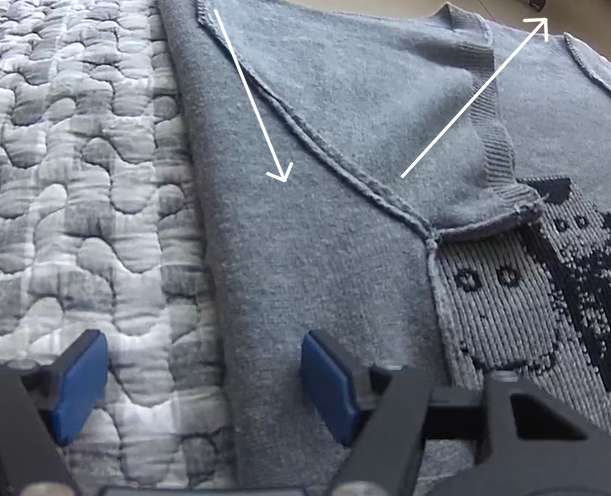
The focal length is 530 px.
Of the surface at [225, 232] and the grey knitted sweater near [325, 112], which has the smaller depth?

surface at [225, 232]

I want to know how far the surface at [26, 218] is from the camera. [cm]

18

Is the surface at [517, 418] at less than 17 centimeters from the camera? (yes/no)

Yes.

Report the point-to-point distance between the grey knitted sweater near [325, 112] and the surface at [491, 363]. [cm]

13

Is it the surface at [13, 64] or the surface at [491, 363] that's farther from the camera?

surface at [13, 64]

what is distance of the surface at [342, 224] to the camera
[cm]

21

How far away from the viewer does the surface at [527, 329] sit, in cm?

21

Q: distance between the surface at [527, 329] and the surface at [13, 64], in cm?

27

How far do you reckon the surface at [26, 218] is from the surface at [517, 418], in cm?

18

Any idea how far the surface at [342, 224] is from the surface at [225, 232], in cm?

5

